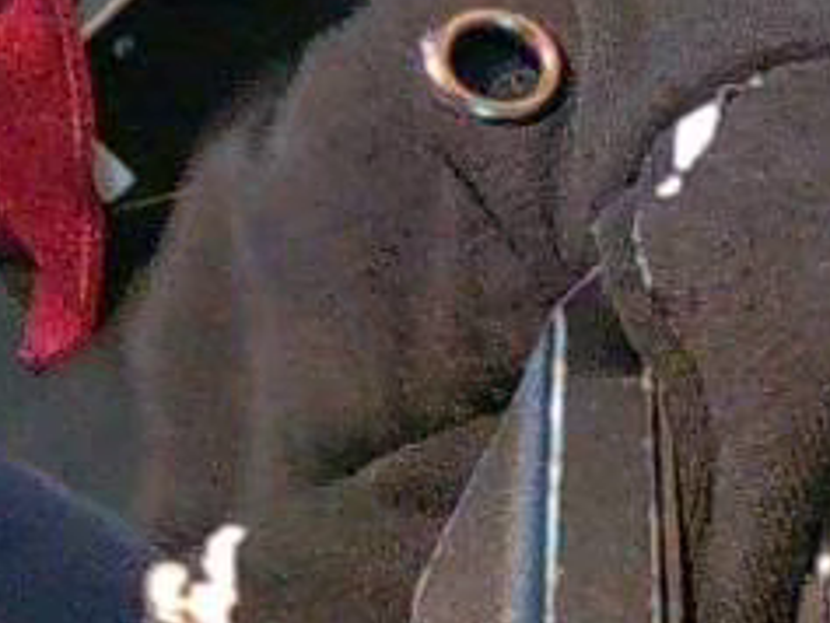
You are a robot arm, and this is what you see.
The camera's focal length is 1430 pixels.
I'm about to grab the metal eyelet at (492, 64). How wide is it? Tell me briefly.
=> I'd estimate 12 mm.
